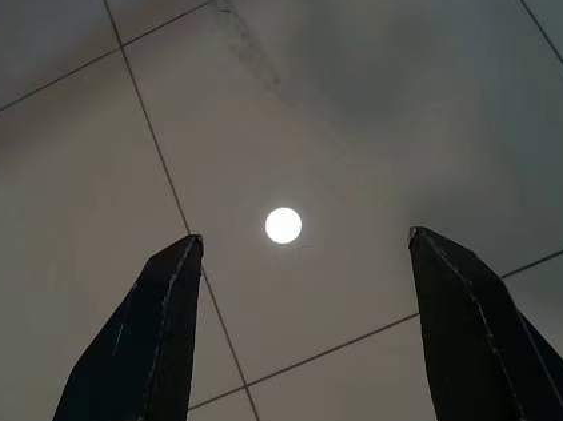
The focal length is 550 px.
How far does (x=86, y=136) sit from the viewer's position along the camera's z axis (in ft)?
2.79

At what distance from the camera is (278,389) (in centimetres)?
73.2

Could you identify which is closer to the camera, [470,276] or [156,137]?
[470,276]

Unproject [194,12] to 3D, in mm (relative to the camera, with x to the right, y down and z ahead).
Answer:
(-141, -316, 853)

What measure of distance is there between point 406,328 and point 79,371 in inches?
26.78

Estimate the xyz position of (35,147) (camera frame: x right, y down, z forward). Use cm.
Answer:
(-39.9, -10.2, 86.1)

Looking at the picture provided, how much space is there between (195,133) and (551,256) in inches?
20.30

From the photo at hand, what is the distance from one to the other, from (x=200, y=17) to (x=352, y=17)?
23.9 cm

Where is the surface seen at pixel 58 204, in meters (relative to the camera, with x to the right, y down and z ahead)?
(-0.350, -0.009, 0.838)

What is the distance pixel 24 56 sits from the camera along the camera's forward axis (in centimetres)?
89.3

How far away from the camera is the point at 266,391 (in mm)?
735

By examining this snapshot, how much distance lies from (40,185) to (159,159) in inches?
7.94

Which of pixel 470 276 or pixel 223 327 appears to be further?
pixel 223 327

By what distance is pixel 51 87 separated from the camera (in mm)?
875

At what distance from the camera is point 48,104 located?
0.87m

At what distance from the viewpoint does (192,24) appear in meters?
0.85

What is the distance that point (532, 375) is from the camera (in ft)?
0.24

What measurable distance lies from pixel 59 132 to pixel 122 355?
2.838ft

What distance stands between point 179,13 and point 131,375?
2.843ft

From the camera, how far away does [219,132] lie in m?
0.81
